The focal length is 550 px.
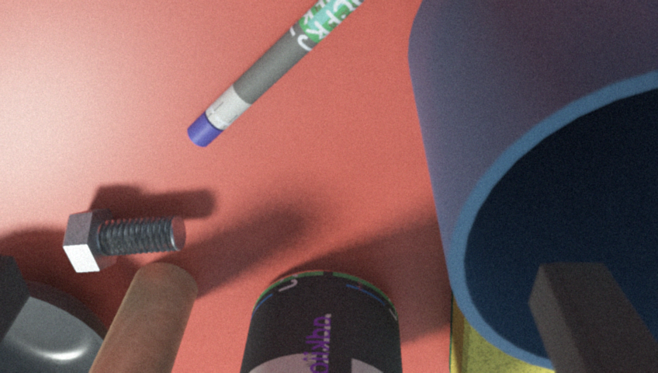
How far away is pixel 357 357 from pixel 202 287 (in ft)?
0.303

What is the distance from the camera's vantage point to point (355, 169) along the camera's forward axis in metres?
0.227

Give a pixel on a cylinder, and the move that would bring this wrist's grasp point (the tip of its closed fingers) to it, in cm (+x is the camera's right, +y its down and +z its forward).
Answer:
(149,322), offset (-6.7, 4.1, 13.3)

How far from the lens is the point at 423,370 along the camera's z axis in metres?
0.300

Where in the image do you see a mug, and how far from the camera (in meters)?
[565,181], 0.183 meters

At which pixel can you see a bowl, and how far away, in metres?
(52,334), 0.290 metres

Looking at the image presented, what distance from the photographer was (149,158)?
0.229 metres

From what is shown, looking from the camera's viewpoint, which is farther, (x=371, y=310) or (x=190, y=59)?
(x=371, y=310)

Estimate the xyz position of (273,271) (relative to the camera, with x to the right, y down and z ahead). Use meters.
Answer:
(-0.027, 0.041, 0.263)

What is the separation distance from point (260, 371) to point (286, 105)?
0.106m

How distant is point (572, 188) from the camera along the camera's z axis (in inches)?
7.04

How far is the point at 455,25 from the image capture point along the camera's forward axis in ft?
0.479

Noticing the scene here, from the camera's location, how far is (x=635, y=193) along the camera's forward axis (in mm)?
161

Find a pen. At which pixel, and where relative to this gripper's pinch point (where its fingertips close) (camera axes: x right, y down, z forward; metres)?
[270,68], offset (-0.011, -0.058, 0.093)

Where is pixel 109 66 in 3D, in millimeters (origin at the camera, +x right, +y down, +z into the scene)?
(-83, -45, 206)

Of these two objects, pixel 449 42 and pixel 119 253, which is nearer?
pixel 449 42

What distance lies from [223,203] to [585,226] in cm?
14.5

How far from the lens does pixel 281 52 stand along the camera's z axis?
0.190 metres

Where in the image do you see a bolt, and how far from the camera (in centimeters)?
(113, 238), 23.1 centimeters

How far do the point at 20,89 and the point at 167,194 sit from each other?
0.070m

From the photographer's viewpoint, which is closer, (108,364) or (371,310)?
(108,364)

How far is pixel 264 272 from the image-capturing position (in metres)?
0.263
